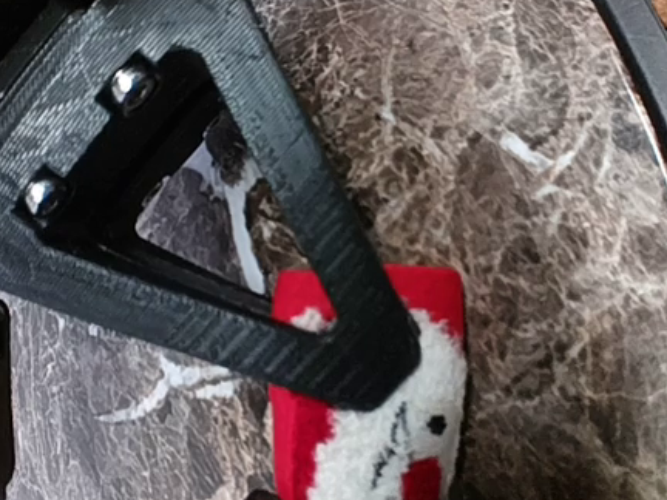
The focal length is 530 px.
Operator: how far apart point (383, 150) and point (295, 33)
a) 0.6 centimeters b) 4.6 centimeters c) 1.1 centimeters d) 2.3 centimeters
Robot: b)
Operator: From where the camera stands, is point (130, 318) or point (258, 243) closer?
a) point (258, 243) b) point (130, 318)
Robot: b)
Operator: Which has the lower depth value, point (513, 403) or point (275, 232)?
a) point (513, 403) b) point (275, 232)
Robot: a)
Operator: What's the camera depth reading for point (295, 33)?
a) 48.7 centimeters b) 92.9 centimeters c) 13.4 centimeters d) 25.6 centimeters
Robot: c)
